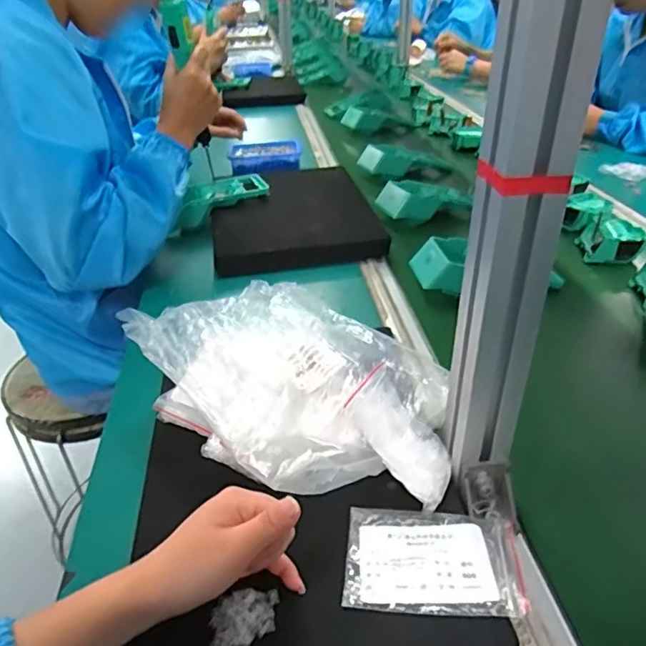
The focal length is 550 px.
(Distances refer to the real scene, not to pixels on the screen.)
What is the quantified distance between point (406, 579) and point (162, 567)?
16.2 cm

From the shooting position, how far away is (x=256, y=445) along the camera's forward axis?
0.415m

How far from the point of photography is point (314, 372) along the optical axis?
479 mm

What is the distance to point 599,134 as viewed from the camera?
1.248 meters

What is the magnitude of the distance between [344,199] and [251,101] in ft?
3.168

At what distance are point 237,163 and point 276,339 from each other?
25.51 inches

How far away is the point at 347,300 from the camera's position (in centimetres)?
69.7

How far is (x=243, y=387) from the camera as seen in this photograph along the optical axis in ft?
1.556

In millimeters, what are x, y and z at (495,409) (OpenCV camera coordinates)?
(125, 62, 400)

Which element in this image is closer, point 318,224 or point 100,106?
point 100,106

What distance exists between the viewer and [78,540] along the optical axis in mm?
430

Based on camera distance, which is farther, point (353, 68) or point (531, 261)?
point (353, 68)

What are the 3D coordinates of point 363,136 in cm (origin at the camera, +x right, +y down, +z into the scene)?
(10.2, -47.0, 139.8)

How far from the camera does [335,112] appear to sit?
1517mm

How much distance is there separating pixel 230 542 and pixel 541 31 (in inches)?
12.57

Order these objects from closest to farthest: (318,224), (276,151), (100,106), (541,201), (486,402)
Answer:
(541,201), (486,402), (100,106), (318,224), (276,151)

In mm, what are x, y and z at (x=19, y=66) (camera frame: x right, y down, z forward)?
(-335, -283, 612)

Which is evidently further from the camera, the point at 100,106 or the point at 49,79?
the point at 100,106

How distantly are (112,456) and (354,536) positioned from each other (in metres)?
0.230

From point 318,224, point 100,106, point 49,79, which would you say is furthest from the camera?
point 318,224

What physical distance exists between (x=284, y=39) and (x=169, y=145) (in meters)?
1.497

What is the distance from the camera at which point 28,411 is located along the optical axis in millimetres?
1006

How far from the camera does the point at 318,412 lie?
45.4 cm
